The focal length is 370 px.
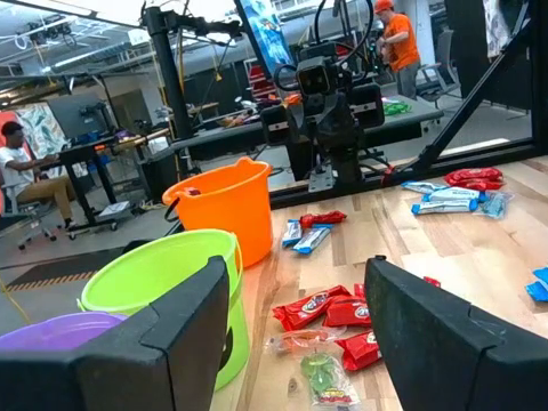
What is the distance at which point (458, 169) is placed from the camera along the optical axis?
2.345 feet

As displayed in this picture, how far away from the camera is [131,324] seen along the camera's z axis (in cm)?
6.6

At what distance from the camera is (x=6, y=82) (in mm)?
5119

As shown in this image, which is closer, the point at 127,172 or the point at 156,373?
the point at 156,373

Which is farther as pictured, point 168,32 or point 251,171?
point 168,32

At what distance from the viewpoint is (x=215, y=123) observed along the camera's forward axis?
1293 mm

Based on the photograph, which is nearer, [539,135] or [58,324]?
[58,324]

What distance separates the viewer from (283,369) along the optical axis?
1.115 feet

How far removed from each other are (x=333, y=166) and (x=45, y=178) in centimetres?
452.9

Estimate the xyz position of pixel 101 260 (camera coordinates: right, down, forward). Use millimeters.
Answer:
(-1575, 503, 3305)

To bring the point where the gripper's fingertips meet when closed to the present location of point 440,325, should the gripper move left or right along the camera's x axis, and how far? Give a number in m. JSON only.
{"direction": "right", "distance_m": 0.023}

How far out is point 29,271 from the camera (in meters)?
3.541

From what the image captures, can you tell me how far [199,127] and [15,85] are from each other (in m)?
5.349

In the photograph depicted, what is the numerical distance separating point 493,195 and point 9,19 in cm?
627.6

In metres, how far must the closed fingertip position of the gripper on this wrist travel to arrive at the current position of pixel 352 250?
0.428

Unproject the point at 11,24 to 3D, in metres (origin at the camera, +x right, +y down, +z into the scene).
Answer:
(-3.539, -2.444, 4.869)

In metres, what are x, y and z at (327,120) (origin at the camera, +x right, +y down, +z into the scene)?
(0.079, -0.127, 0.555)

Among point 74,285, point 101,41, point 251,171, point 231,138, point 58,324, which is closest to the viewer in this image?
point 58,324

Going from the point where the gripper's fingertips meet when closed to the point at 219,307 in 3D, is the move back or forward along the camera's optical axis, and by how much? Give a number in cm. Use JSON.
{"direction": "back", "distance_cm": 2.0}

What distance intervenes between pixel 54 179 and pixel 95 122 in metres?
0.820

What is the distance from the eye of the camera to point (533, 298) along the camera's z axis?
345mm

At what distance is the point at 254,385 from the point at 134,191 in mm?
5191

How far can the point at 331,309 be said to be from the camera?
379mm

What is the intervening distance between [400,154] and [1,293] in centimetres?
360.9

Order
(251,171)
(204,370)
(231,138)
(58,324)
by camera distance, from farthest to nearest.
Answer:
1. (231,138)
2. (251,171)
3. (58,324)
4. (204,370)

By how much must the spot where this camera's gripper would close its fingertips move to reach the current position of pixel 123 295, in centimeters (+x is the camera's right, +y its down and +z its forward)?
(-16.7, 7.5, 27.6)

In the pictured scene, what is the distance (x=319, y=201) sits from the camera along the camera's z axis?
0.756 meters
